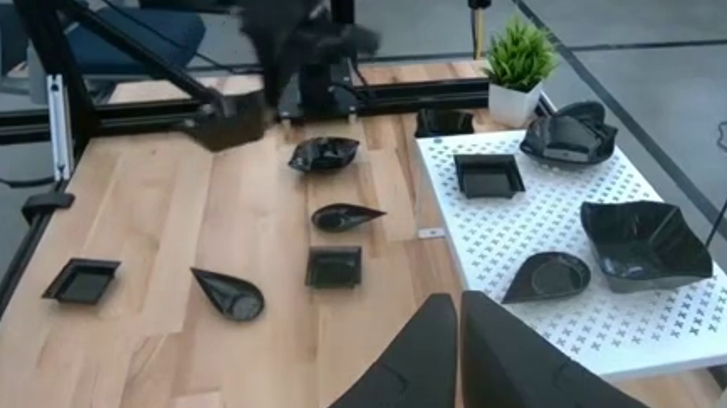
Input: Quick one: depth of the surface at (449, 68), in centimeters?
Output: 101.7 centimeters
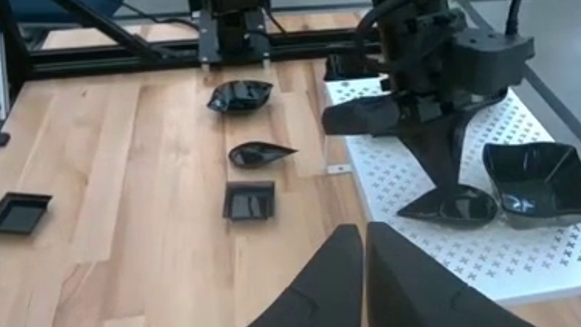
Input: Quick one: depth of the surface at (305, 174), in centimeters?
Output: 68.1 centimeters
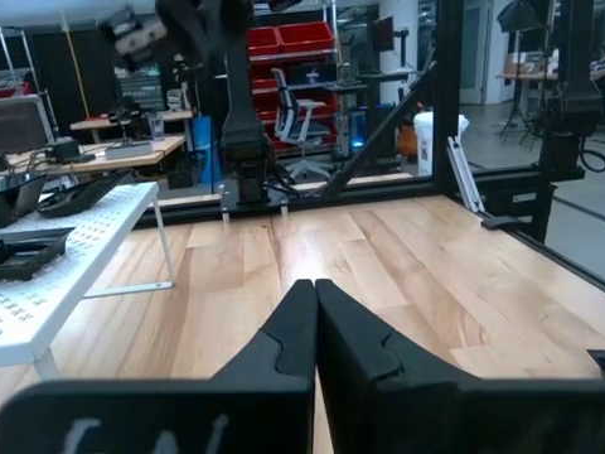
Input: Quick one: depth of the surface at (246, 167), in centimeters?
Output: 73.5 centimeters
